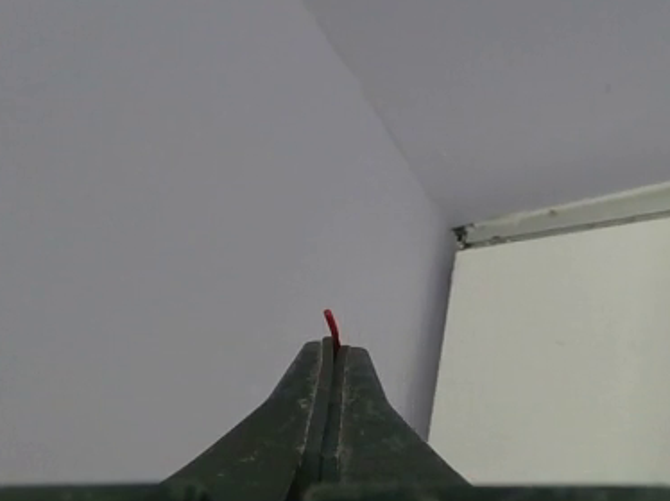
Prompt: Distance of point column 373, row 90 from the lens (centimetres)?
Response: About 67.5 centimetres.

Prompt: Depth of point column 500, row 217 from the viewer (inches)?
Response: I'd estimate 30.6 inches.

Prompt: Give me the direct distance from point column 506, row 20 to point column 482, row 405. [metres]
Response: About 0.336 metres apart.

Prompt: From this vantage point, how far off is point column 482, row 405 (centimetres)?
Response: Close to 63.0 centimetres.

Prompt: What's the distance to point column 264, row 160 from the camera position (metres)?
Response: I'd say 0.528 metres.

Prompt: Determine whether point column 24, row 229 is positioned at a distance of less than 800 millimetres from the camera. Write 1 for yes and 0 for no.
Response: 1

